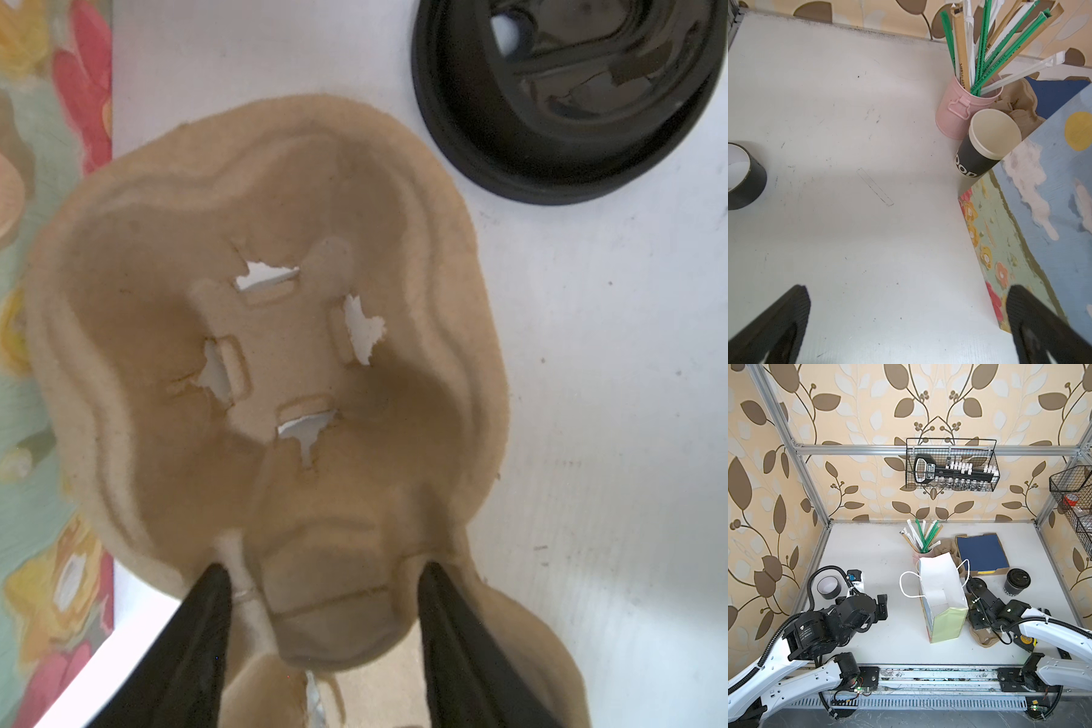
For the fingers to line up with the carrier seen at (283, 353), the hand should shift 1.2 cm left.
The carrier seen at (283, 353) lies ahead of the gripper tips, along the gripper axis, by 6.0 cm.
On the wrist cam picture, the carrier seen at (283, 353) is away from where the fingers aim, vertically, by 2.6 cm up.
